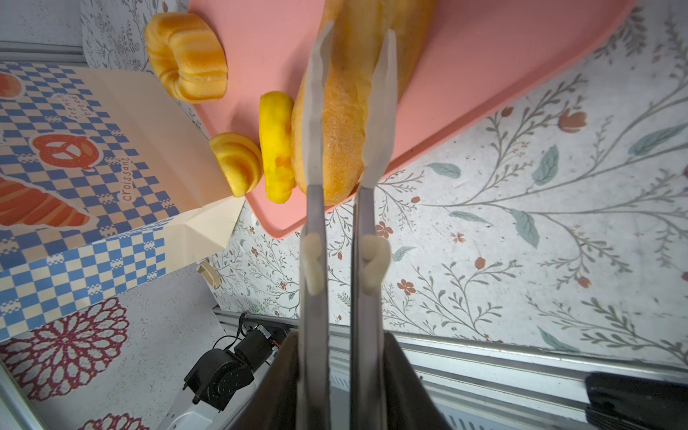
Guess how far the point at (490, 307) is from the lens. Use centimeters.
About 20.6 cm.
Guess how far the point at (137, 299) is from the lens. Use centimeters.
About 62.5 cm.
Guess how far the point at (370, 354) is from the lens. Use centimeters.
About 7.2 cm.
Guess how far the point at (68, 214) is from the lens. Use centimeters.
About 22.2 cm.
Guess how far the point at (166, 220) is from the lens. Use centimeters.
About 27.6 cm.
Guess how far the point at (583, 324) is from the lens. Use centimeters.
About 16.9 cm.
